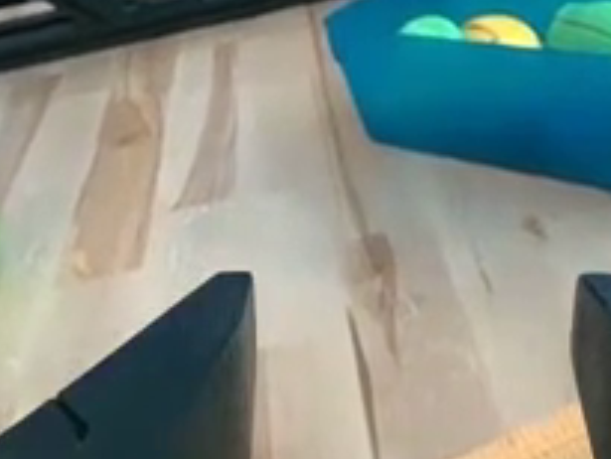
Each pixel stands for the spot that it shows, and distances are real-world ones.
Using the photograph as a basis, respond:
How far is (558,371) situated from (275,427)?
0.099 meters

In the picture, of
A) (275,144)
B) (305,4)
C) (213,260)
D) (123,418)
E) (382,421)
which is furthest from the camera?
(305,4)

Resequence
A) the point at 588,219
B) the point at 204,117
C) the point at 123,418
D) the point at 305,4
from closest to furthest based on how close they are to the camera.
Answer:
the point at 123,418, the point at 588,219, the point at 204,117, the point at 305,4

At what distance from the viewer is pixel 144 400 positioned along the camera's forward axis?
0.252 feet

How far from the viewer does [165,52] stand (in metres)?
0.711

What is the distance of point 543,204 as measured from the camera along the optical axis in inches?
16.72

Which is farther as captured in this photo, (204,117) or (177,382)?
(204,117)

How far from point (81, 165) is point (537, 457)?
13.77 inches

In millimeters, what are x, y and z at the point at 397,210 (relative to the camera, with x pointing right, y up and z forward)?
(43, 9, 446)

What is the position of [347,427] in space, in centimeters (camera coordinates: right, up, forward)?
(1.5, -6.6, 33.4)

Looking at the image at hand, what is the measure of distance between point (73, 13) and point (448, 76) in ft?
1.336

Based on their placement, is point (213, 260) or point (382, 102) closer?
point (213, 260)

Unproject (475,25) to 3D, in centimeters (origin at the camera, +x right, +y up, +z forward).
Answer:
(8.7, 10.4, 48.5)

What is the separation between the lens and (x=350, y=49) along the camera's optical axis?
0.479 metres

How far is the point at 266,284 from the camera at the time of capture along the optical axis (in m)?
0.419

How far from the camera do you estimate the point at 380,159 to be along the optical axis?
1.617ft

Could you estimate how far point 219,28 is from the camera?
2.404 feet

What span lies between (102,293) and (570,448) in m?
0.226

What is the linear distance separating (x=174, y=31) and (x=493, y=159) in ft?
1.196

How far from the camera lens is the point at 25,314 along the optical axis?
43.9 centimetres

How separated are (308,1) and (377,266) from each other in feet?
1.225

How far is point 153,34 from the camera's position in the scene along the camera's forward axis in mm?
745

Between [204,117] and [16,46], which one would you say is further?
[16,46]
